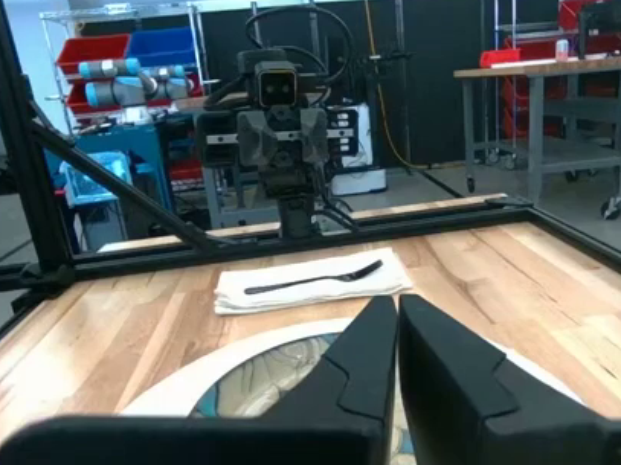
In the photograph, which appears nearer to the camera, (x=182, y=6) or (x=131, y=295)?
(x=131, y=295)

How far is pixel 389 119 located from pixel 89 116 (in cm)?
264.3

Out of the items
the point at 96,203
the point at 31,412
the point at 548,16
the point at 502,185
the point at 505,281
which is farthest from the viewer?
the point at 548,16

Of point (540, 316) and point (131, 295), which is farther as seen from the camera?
point (131, 295)

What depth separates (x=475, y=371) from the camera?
6.8cm

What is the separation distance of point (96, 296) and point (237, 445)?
0.717 m

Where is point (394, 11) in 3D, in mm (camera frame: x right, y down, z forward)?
(731, -1916, 4212)

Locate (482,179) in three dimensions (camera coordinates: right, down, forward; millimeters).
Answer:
(1439, -445, 4017)

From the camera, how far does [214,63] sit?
4.248 metres

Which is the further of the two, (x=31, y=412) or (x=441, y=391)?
(x=31, y=412)

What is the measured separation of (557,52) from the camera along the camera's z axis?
2878 mm

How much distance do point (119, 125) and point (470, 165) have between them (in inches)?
107.30

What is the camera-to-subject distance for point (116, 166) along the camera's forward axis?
87.99 inches

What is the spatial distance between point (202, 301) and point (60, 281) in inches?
9.22

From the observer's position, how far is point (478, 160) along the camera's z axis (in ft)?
14.805

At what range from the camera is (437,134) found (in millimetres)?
4461

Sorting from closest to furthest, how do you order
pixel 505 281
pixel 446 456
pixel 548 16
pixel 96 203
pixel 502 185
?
1. pixel 446 456
2. pixel 505 281
3. pixel 96 203
4. pixel 502 185
5. pixel 548 16

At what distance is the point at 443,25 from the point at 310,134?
4.211 m

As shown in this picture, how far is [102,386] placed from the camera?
1.548 ft

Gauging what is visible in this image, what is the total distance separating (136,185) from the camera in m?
2.497

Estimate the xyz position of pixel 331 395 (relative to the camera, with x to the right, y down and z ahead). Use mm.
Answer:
(3, 20, 62)

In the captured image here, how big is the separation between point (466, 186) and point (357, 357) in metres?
4.028

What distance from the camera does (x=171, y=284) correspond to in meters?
0.697
